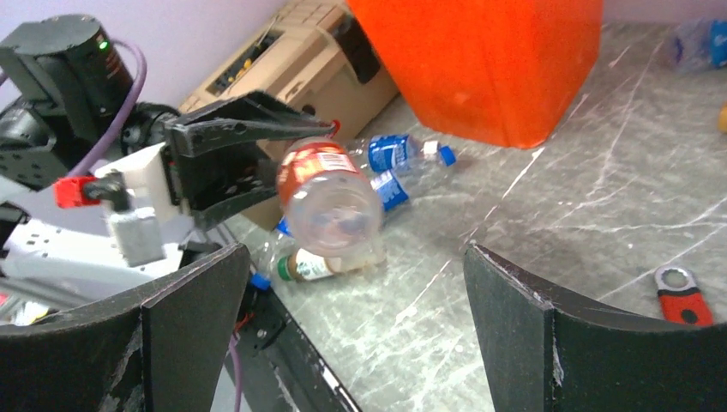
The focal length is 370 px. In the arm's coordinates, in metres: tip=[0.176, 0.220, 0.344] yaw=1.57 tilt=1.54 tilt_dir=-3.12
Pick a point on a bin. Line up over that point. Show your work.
Bin: pixel (488, 60)
Going straight down, the gripper lands at: (513, 400)
Error right in the picture ≈ 0.077 m, after correcting for the viewing angle (in raw pixels, the point is left of the landing spot)
Error up in the picture ≈ 0.325 m
Picture right, in the arm's axes = (cos(yaw), sin(yaw)) = (cos(1.57), sin(1.57)) = (0.001, 1.000)
Picture up, in the arm's axes = (-sin(yaw), cos(yaw)) = (-1.000, 0.001)
Move = error right × picture right + error up × picture up = 0.077 × (0.001, 1.000) + 0.325 × (-1.000, 0.001) = (-0.325, 0.077) m
New position = tip + move = (0.176, 0.220) + (-0.325, 0.077) = (-0.149, 0.297) m
Length of the move = √((-0.325)² + 0.077²) = 0.334 m
Already lined up (within 0.02 m)? 0.334 ≥ 0.02, so no
